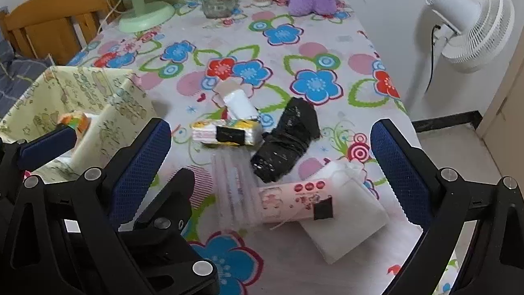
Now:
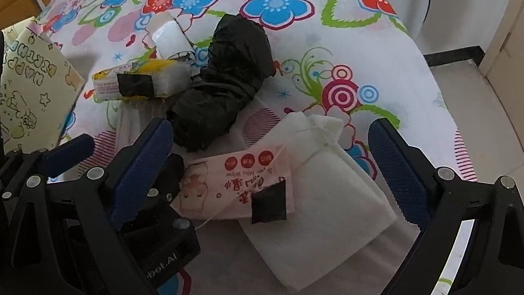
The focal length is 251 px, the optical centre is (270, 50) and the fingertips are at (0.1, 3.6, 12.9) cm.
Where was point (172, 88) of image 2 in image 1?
[255, 140]
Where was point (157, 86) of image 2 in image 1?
[246, 137]
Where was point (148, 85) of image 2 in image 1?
[240, 136]
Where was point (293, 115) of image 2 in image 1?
[331, 162]
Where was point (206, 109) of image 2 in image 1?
[279, 156]
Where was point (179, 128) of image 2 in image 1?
[262, 166]
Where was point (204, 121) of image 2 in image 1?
[278, 163]
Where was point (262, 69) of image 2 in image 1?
[312, 134]
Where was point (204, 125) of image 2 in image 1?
[278, 166]
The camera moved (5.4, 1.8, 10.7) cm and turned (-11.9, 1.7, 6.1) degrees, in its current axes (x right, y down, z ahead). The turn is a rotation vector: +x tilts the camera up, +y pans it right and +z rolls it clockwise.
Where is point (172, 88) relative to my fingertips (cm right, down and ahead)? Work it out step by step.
Match in image 1: (255, 140)
Lens distortion: too large to triangulate
Depth ≈ 16.6 cm
Right of the camera ≈ -6.8 cm
Down from the camera ≈ 2.7 cm
From the fingertips = (right, down, depth) - fingertips = (-6.8, 2.7, 16.6) - (0.1, 3.6, 12.9) = (-6.9, -0.9, 3.7) cm
Between the fingers? no
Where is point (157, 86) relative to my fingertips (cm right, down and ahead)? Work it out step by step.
Match in image 1: (246, 137)
Lens distortion: too large to triangulate
Depth ≈ 15.9 cm
Right of the camera ≈ -7.8 cm
Down from the camera ≈ 2.4 cm
From the fingertips = (right, down, depth) - fingertips = (-7.8, 2.4, 15.9) - (0.1, 3.6, 12.9) = (-7.9, -1.2, 3.0) cm
Between the fingers? no
